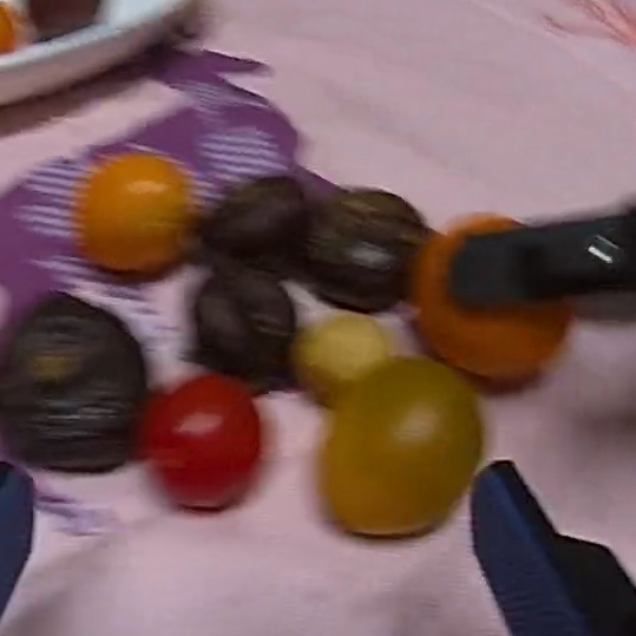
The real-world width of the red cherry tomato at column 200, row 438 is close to 0.027m.
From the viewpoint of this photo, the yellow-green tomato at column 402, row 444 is 0.146m away.
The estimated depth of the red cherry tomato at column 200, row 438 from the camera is 0.152m.
